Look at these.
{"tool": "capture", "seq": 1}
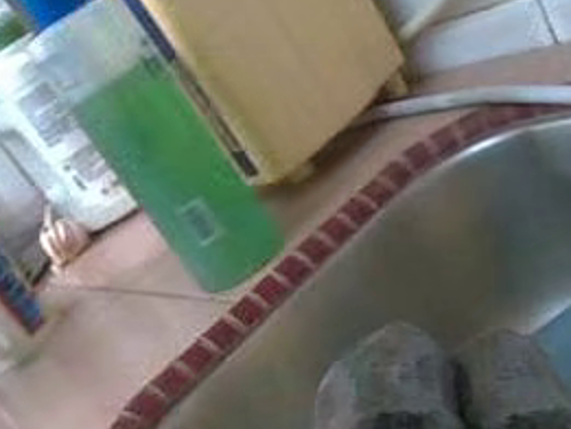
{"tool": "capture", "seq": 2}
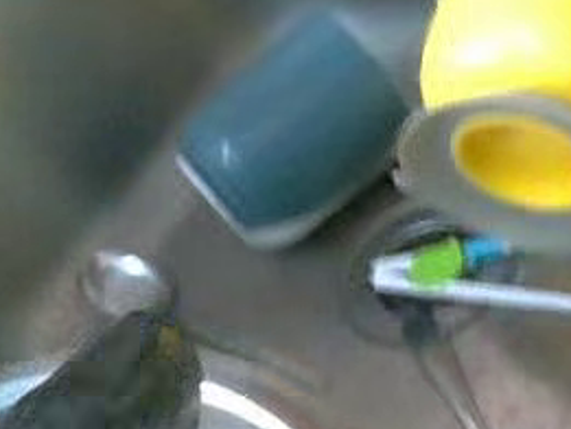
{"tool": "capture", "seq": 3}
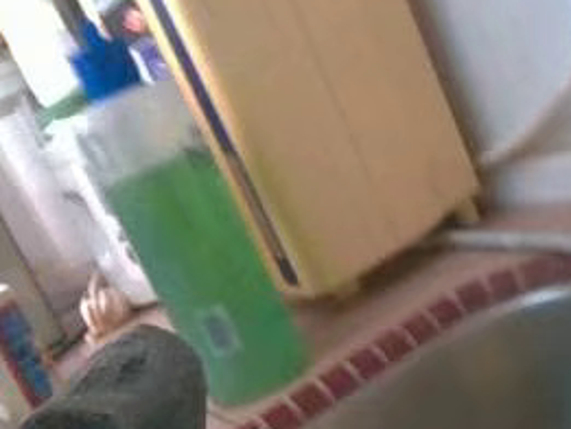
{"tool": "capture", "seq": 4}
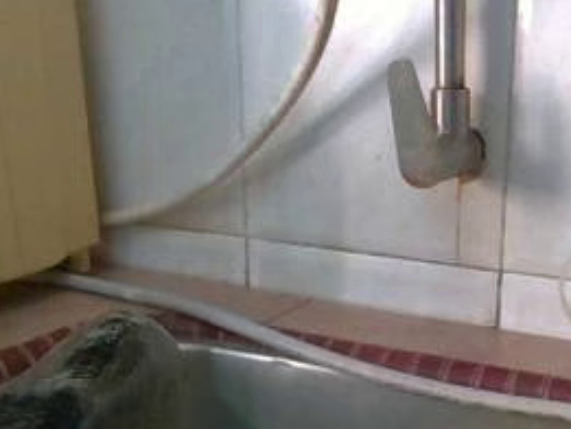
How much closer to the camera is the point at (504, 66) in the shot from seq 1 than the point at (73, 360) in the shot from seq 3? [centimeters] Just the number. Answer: 16.3
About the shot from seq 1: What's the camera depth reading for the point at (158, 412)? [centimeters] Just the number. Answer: 46.1
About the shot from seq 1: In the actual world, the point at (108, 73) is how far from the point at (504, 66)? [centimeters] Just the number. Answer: 26.1
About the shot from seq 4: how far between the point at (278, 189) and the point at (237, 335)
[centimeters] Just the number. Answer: 11.4
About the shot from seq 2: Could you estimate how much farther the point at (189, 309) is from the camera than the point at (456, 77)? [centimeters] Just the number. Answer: 11.7
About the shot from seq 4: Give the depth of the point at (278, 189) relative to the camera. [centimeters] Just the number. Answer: 61.3
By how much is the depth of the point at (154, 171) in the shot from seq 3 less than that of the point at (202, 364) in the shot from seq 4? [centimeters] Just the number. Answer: 9.9
